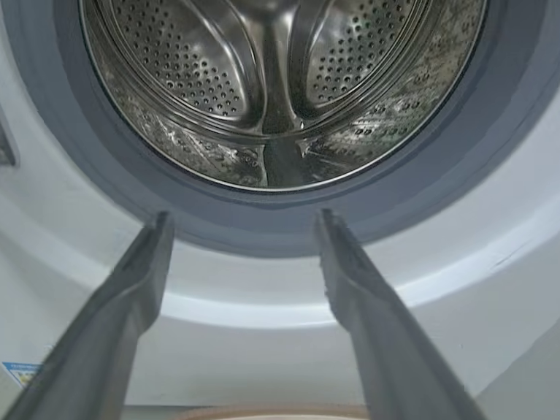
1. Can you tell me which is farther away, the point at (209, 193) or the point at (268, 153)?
the point at (268, 153)
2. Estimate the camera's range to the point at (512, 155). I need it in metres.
0.278 m
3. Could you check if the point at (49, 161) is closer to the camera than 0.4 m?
yes
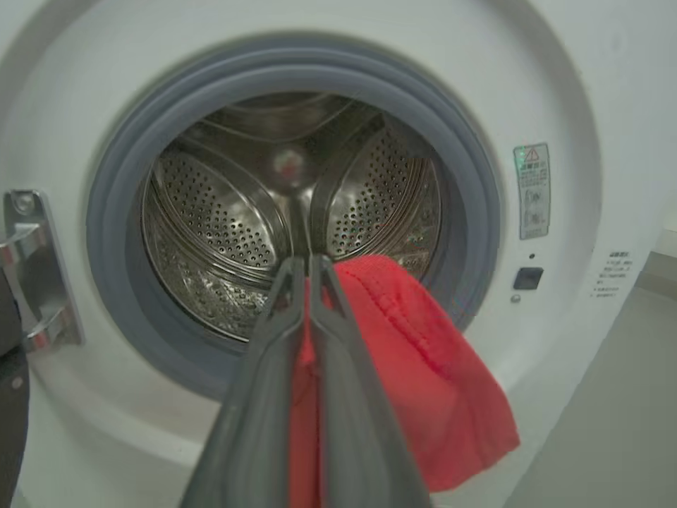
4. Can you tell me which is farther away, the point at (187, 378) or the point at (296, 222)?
the point at (296, 222)
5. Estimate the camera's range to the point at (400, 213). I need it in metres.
0.724 m
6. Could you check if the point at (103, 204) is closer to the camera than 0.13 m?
no
